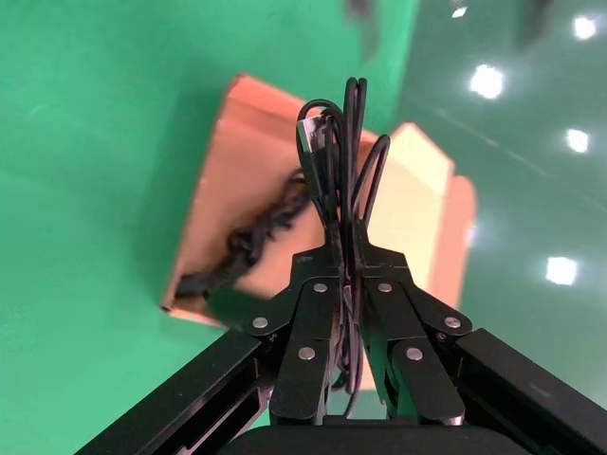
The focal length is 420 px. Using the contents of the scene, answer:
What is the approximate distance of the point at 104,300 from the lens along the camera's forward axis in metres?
0.387

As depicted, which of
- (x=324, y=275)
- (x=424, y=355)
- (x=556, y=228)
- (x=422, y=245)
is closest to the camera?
(x=424, y=355)

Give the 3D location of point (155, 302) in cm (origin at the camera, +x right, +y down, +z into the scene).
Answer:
(-14.4, 7.3, 40.8)

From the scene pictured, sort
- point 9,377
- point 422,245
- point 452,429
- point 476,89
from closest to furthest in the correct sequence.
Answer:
point 452,429 < point 9,377 < point 422,245 < point 476,89

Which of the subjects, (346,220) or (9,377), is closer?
(346,220)

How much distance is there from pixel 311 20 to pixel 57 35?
27.7cm

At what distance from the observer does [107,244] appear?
15.39 inches

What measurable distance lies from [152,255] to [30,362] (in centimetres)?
13.2

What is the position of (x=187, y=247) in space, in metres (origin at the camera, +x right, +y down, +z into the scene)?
(-0.116, 0.021, 0.422)

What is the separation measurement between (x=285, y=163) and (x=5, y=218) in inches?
10.56

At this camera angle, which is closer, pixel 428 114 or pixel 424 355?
pixel 424 355

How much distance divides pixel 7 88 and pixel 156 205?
0.154 metres

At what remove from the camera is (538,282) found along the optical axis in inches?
27.76

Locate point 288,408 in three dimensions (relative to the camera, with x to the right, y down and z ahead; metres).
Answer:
(-0.003, 0.033, 0.075)

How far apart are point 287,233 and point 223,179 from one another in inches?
3.67

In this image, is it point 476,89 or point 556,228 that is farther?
point 556,228

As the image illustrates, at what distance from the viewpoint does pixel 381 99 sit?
0.556 m

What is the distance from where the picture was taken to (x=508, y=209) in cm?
67.5

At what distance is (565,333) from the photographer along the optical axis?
737 mm

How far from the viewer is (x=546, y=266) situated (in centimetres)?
71.9

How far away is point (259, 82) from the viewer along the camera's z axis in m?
0.416

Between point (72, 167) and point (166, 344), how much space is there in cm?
18.7

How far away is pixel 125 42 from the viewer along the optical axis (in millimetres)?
407
